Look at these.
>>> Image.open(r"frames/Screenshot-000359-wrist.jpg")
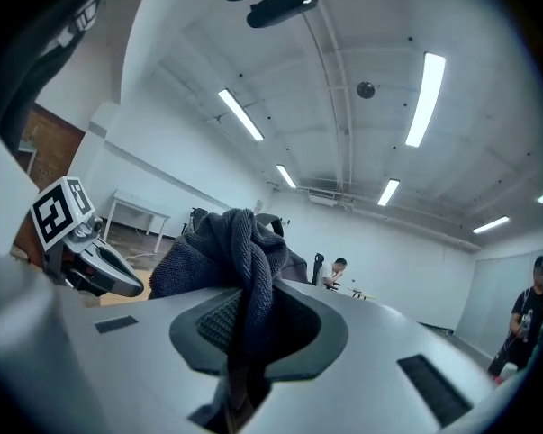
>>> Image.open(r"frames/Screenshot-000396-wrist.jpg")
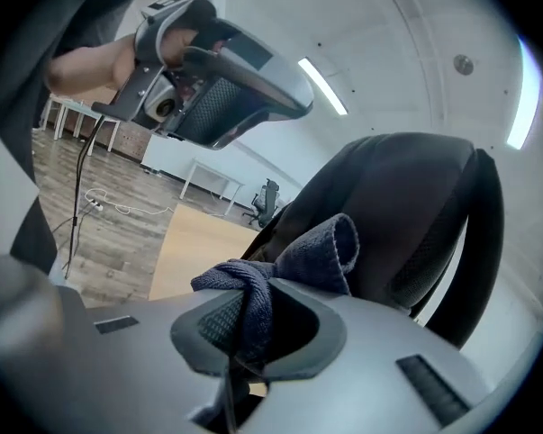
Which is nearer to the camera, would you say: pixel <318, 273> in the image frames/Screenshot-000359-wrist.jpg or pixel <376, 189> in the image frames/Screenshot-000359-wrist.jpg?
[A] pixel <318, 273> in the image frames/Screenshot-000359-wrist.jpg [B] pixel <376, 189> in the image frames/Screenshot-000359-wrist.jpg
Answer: A
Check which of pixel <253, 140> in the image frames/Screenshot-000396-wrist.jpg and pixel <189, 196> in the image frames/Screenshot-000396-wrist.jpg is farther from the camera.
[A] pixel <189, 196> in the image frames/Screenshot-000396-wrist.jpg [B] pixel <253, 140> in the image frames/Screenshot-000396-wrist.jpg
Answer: B
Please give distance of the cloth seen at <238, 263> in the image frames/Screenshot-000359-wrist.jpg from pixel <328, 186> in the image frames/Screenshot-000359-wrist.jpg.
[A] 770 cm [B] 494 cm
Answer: B
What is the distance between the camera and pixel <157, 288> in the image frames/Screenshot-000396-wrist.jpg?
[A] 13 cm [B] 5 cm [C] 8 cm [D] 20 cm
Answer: D
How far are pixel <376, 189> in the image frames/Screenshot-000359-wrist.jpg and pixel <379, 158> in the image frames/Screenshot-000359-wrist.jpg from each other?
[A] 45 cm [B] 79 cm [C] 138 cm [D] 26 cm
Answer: C
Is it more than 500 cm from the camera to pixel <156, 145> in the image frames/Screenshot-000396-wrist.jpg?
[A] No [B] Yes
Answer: A
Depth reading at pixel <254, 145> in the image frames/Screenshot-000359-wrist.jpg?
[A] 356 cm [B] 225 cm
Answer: A
